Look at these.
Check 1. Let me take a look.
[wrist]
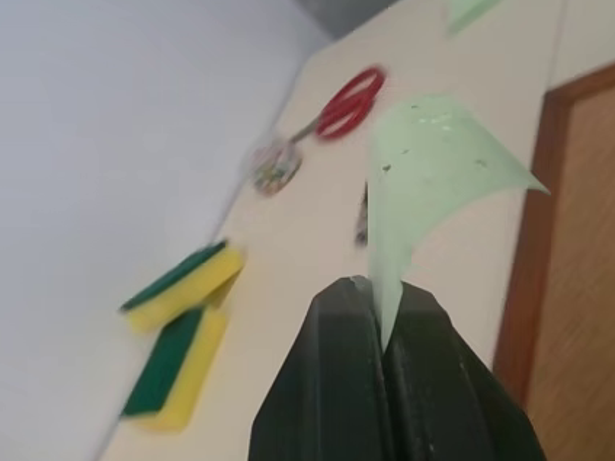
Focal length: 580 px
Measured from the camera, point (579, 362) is 214 mm away.
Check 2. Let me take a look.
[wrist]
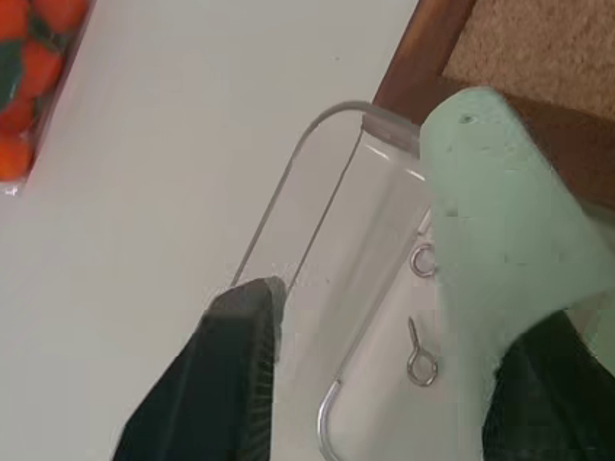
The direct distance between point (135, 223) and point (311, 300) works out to 135 mm.
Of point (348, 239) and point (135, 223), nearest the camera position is point (348, 239).
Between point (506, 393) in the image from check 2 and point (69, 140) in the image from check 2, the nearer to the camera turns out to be point (506, 393) in the image from check 2.
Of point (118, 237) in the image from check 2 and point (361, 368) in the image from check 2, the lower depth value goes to point (361, 368) in the image from check 2.
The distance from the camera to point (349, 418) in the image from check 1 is 62 mm.
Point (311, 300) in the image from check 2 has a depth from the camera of 185 mm.
